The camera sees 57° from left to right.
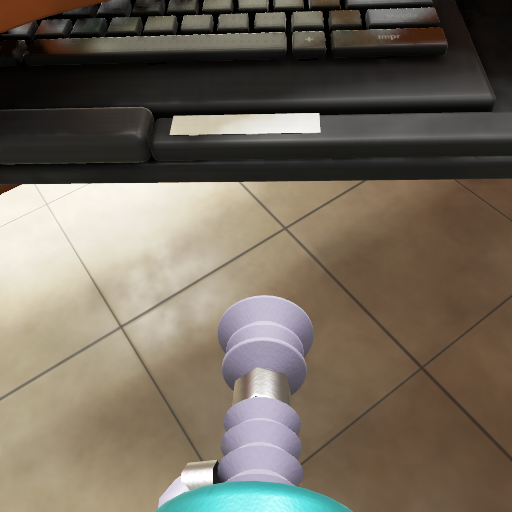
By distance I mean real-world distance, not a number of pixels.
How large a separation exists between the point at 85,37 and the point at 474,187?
1025 millimetres

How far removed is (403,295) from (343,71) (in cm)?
76.3

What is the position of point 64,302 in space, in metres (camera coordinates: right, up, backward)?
(-0.387, -0.094, -0.958)

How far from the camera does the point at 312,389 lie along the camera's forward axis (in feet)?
2.722

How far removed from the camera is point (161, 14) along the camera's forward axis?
0.254 metres

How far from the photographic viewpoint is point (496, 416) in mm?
788

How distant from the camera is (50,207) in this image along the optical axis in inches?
43.74

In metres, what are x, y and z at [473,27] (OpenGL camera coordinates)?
(0.122, 0.129, -0.267)

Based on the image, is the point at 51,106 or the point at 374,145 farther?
the point at 51,106

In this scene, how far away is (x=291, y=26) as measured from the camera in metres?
0.252

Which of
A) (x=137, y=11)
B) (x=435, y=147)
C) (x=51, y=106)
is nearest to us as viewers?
(x=435, y=147)

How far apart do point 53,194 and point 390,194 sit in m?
0.794

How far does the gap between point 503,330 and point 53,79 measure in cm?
88.0

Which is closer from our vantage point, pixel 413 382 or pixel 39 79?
pixel 39 79

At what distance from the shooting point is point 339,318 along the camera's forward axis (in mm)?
907

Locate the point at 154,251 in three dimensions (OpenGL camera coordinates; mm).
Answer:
(-219, 10, -1022)

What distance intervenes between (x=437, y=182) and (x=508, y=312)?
1.138 feet

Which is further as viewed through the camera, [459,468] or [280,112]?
[459,468]

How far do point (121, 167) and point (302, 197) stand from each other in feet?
2.940

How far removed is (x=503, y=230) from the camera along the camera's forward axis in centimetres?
100.9

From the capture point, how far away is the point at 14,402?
2.763 ft

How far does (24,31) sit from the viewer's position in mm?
246

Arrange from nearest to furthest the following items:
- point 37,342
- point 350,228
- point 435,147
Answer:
point 435,147, point 37,342, point 350,228
